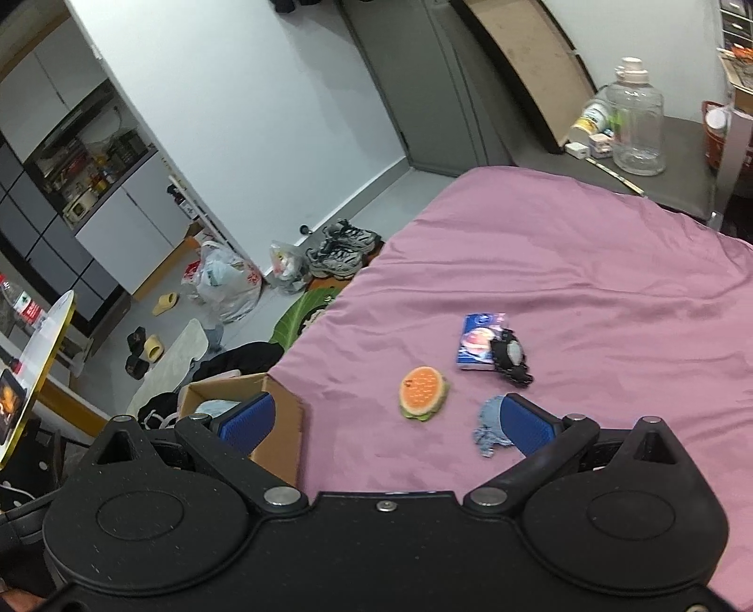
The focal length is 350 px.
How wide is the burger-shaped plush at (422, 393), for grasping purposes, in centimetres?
5.3 cm
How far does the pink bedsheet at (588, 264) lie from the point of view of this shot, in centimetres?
40.7 cm
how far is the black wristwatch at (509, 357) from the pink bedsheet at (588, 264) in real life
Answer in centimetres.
18.1 cm
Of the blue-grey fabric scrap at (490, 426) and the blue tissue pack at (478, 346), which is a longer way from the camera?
the blue tissue pack
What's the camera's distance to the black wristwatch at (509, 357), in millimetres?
358 mm
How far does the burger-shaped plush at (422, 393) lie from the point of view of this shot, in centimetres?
38.0 cm
